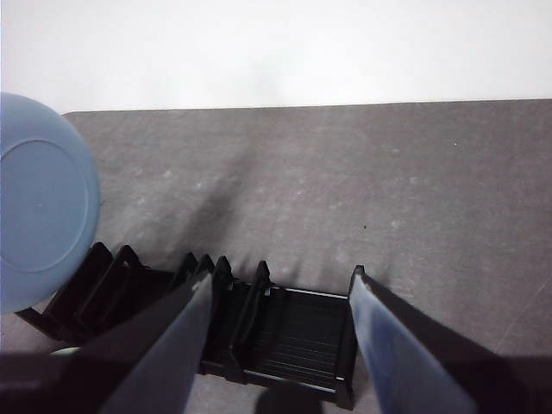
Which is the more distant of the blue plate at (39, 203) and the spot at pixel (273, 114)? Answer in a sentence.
Checking the blue plate at (39, 203) against the spot at pixel (273, 114), the farther from the camera turns out to be the spot at pixel (273, 114).

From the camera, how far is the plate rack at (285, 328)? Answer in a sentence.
In this image, the depth of the plate rack at (285, 328) is roughly 17.7 in.

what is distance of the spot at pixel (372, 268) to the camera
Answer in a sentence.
The spot at pixel (372, 268) lies at roughly 19.1 in from the camera.

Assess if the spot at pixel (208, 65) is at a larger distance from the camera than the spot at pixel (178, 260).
yes

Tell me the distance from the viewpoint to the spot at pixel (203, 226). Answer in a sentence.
The distance between the camera and the spot at pixel (203, 226) comes out to 23.6 in.

